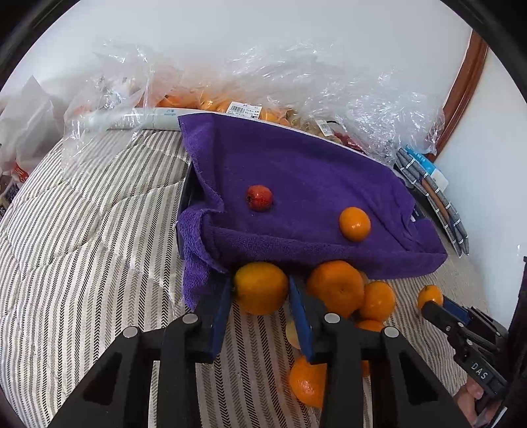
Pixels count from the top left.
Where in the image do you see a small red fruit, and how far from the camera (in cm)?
(259, 198), 17 centimetres

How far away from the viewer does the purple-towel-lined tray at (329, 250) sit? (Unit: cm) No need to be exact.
13

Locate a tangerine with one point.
(355, 224)

